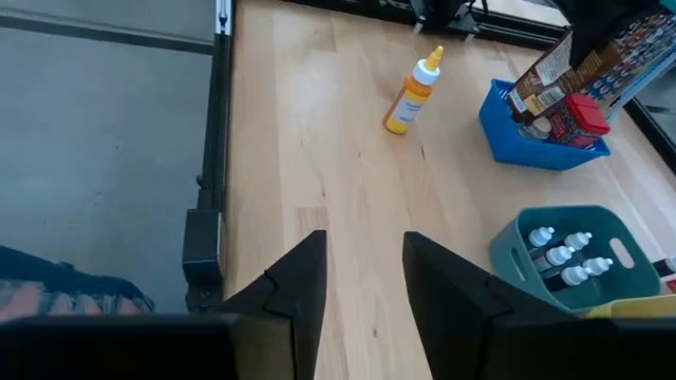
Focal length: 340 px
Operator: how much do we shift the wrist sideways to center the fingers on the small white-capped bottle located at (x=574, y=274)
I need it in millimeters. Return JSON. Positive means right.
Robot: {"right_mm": 234}
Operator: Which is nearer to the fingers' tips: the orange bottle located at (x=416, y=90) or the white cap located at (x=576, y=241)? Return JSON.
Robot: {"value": "orange bottle"}
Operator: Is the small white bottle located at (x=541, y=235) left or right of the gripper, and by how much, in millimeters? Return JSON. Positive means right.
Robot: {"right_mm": 208}
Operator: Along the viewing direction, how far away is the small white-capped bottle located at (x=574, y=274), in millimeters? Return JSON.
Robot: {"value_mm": 349}
